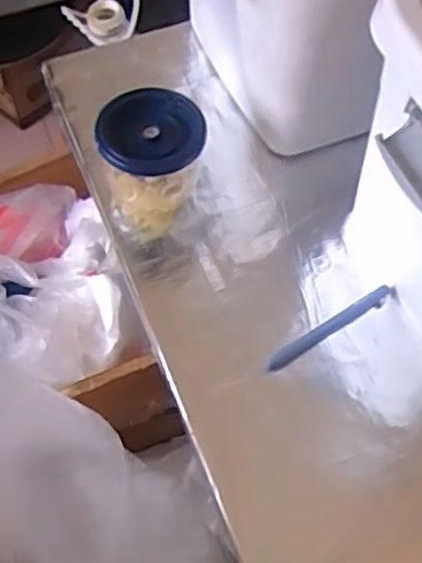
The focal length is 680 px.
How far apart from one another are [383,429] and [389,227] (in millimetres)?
193

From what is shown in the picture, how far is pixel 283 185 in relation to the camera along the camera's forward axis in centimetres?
72.5

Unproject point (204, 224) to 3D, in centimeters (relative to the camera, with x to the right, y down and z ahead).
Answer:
(-0.8, -5.5, 69.4)

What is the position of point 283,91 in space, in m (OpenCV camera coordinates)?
(0.066, -0.176, 0.682)

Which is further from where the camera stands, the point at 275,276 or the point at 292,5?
the point at 275,276

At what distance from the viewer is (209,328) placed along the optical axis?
24.67 inches

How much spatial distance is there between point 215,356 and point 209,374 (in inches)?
0.73

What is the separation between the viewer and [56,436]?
0.495m

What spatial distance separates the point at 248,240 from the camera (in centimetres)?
68.1

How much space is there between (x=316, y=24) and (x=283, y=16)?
39 millimetres

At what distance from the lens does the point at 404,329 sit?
642 millimetres

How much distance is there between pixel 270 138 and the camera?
0.735m

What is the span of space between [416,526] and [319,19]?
1.341 ft

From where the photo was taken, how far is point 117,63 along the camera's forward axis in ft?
2.670

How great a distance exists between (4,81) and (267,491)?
4.756ft

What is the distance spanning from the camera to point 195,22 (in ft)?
2.674

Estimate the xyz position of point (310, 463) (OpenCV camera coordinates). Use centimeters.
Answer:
(8.4, 15.5, 56.7)

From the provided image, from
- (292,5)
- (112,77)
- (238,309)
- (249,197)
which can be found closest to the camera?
(292,5)

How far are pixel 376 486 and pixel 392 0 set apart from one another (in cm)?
36.1

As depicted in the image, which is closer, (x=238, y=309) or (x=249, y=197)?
(x=238, y=309)

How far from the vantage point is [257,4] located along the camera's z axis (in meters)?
0.626

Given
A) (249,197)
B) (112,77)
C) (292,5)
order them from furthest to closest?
(112,77), (249,197), (292,5)
